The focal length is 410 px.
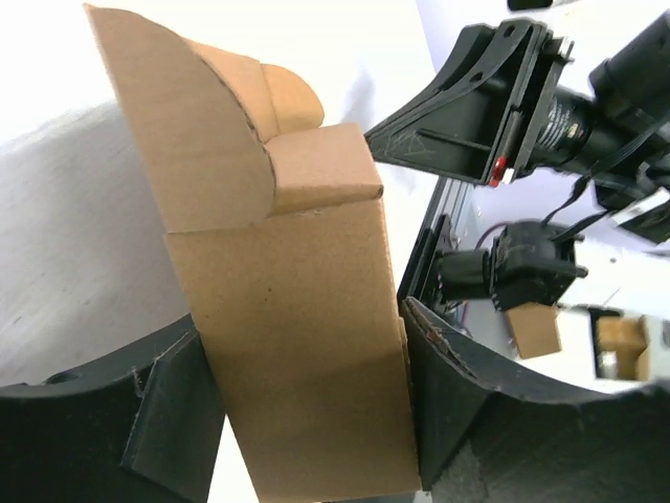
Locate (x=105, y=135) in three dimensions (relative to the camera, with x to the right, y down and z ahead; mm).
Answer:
(-96, -51, 173)

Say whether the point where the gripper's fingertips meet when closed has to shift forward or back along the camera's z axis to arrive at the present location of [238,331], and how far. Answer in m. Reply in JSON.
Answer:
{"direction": "back", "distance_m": 0.044}

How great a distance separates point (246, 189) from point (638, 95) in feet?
0.953

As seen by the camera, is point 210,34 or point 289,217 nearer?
point 289,217

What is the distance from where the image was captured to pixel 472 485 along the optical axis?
0.074 metres

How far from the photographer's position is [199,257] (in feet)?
0.321

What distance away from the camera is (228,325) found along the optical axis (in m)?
0.104

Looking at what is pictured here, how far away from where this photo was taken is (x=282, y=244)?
0.317ft

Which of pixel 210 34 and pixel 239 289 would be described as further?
pixel 210 34

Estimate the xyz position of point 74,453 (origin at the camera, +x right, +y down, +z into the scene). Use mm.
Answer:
(-37, 28, 58)

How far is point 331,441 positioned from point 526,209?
28.94 inches

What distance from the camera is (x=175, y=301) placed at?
194 millimetres

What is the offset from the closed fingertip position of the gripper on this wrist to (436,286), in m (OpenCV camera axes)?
(0.125, 0.018, 0.330)

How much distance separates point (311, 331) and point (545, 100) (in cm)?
22.5

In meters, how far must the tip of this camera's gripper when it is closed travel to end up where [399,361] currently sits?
0.048

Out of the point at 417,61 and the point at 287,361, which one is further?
the point at 417,61

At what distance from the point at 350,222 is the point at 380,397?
5.0 centimetres

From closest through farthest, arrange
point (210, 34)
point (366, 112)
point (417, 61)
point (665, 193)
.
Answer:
point (210, 34), point (665, 193), point (366, 112), point (417, 61)

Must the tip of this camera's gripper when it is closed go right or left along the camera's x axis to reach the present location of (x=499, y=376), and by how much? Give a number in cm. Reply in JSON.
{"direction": "right", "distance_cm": 3.6}

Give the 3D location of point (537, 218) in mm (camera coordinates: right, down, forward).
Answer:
(373, -69, 746)

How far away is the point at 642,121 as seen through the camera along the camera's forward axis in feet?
0.894

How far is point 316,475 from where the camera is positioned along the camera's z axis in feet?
0.395

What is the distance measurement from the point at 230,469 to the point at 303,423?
12.5 centimetres

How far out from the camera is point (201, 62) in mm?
81

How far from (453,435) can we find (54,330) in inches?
5.63

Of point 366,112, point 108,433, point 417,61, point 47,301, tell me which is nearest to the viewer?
point 108,433

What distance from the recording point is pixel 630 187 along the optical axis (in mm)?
309
